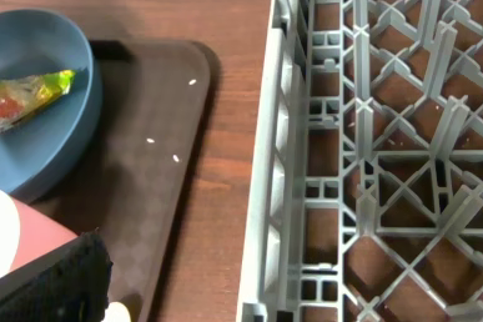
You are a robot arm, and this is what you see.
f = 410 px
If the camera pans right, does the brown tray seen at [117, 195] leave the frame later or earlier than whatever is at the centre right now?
earlier
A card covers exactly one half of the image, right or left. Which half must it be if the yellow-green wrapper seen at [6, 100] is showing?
right
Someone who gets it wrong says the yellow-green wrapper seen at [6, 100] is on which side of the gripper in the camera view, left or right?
right
